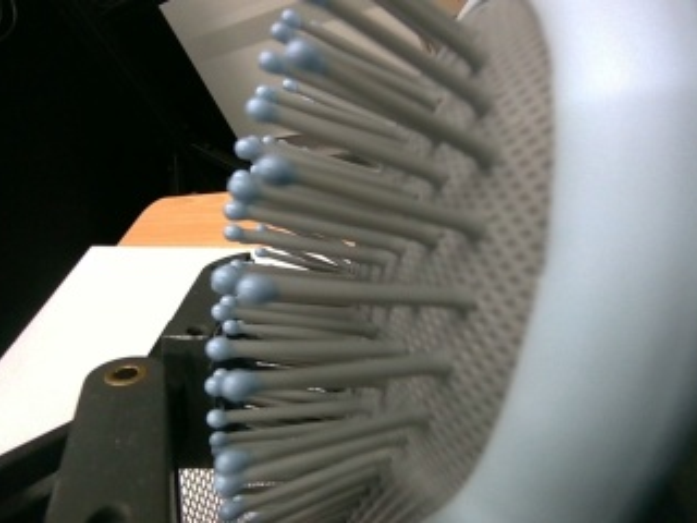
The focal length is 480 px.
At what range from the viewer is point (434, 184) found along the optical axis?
0.210 ft

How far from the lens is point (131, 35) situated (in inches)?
47.23

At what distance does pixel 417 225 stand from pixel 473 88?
19mm

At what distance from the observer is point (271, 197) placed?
2.55 inches

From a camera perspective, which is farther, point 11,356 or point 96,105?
point 96,105

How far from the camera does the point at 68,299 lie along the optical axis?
1.477 ft

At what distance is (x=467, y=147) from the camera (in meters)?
0.06

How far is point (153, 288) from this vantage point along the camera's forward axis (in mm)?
406

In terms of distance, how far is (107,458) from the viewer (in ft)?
0.20

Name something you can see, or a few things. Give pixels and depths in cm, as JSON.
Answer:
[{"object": "bristles", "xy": [345, 295], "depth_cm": 6.2}]

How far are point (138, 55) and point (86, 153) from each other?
307 mm

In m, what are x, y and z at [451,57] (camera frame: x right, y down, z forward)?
(0.014, -0.027, 0.064)

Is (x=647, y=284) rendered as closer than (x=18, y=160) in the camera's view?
Yes

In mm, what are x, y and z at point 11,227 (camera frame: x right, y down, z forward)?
(-842, -85, 1120)

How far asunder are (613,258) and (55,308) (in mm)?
514

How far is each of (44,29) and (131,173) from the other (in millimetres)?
426

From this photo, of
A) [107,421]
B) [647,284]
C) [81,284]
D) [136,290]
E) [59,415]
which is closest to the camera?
[647,284]

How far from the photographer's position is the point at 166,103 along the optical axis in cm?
132.3
